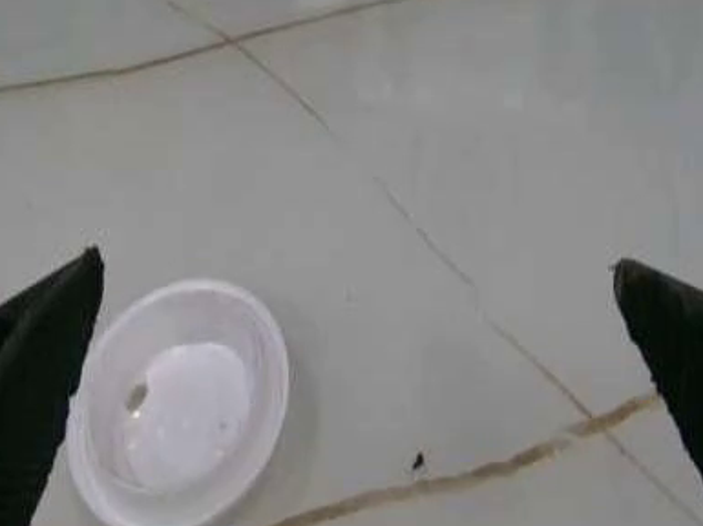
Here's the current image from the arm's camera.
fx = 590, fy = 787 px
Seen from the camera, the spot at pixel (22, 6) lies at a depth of 49.8 centimetres.
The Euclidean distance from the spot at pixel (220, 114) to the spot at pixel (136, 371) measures 15.2 centimetres.
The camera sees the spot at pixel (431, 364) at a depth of 25.1 centimetres.
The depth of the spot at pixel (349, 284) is 28.0 centimetres.
